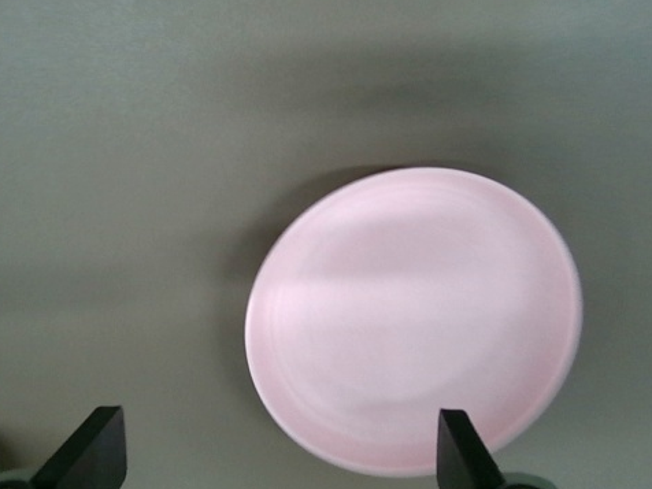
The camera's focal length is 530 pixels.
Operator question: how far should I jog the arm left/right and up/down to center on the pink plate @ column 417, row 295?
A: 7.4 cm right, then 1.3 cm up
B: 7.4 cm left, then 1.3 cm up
A

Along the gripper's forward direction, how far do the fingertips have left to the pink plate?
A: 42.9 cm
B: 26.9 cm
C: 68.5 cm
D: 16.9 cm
D

